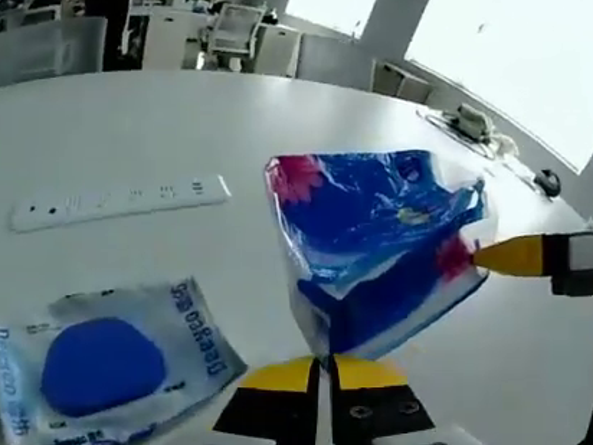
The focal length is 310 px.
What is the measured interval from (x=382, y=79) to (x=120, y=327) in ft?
7.489

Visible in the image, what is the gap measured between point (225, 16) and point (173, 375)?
3182 mm

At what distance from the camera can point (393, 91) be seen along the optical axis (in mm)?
1964

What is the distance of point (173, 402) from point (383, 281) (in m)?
0.173

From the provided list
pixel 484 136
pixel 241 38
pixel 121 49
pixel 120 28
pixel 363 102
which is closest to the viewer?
pixel 363 102

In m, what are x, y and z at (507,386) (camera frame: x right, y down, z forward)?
(0.247, 0.200, 0.260)

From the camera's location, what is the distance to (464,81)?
1.921 meters

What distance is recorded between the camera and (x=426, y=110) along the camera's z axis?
129.2cm

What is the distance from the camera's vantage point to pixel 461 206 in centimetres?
16.1

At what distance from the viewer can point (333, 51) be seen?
1.229 metres

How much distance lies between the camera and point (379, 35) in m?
2.462

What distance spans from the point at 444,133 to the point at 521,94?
4.049ft

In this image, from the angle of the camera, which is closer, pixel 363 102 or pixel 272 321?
pixel 272 321

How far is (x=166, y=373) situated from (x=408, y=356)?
0.747ft

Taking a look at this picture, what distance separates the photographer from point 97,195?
0.321 m

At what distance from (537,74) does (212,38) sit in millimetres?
2884

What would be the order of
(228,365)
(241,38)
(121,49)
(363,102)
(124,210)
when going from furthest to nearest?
(241,38) > (121,49) > (363,102) > (124,210) > (228,365)

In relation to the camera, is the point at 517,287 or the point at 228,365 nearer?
the point at 228,365

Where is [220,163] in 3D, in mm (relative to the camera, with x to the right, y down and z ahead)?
(-116, -89, 447)

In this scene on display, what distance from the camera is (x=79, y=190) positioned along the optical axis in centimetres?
31.6

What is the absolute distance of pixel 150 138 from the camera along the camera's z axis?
447mm

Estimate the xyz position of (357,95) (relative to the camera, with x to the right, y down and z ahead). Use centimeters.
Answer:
(22.0, -47.1, 104.5)

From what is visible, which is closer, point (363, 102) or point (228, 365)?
point (228, 365)
